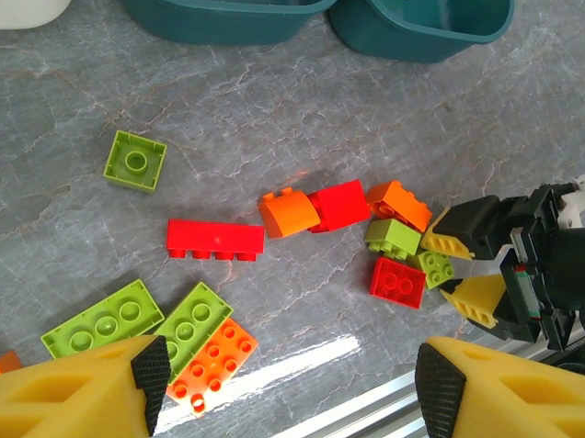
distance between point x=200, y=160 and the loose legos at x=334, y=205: 10.5 cm
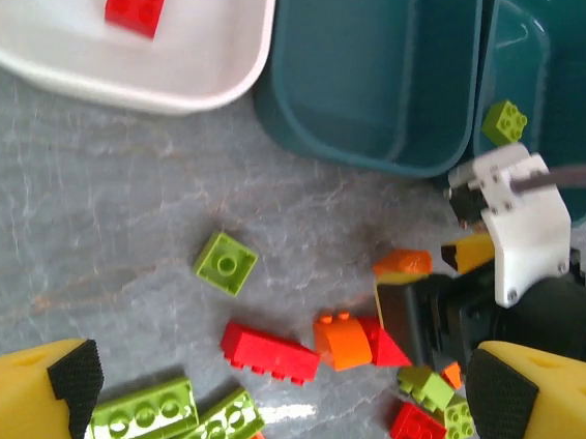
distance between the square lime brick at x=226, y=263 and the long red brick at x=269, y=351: 6.5 cm
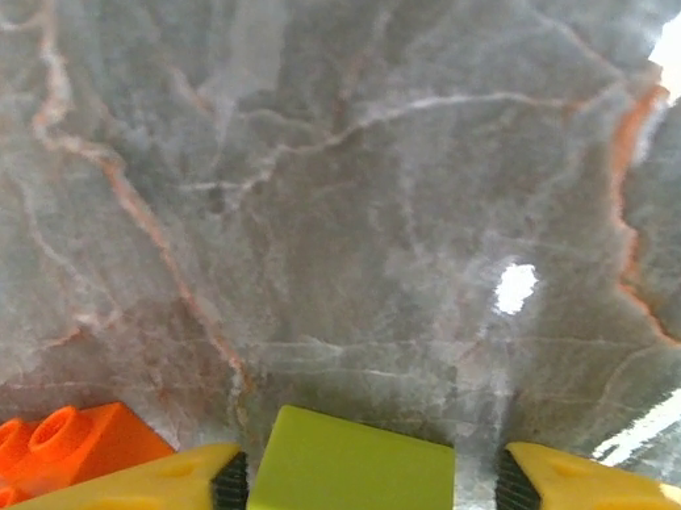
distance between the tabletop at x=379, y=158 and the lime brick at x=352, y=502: 5.2 cm
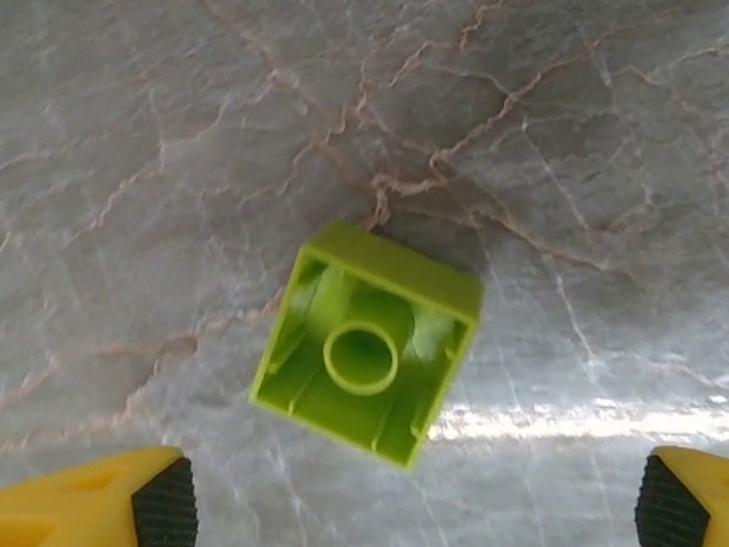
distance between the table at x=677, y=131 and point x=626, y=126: 0.9 cm
